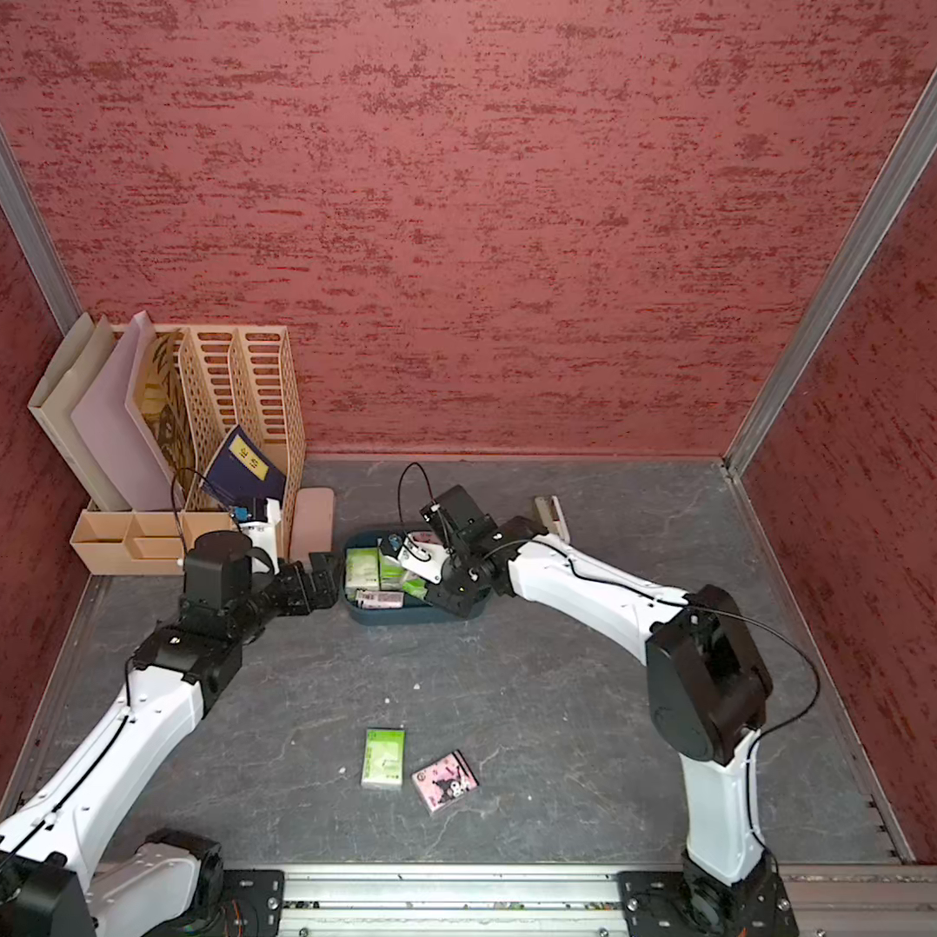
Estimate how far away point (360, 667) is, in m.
0.95
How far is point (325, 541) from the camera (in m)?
1.08
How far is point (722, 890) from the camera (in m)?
0.65
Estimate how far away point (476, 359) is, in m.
1.10
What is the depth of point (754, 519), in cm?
121.6
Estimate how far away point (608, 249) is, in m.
0.94
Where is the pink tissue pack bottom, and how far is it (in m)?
(452, 775), 0.827 m
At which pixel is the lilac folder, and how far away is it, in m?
(103, 415), 0.920 m
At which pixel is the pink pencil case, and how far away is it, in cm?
(313, 529), 109.7 cm
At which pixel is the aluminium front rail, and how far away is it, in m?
(881, 902), 0.775 m
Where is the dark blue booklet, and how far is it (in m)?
(240, 473), 1.068 m
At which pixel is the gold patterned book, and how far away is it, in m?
(159, 403), 1.018 m
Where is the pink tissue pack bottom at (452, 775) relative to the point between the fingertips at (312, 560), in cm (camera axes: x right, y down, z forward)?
18.4, 28.3, -0.2
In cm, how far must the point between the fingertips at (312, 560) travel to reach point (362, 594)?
16.9
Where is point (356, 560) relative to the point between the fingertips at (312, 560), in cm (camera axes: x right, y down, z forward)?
4.4, 1.2, 17.1
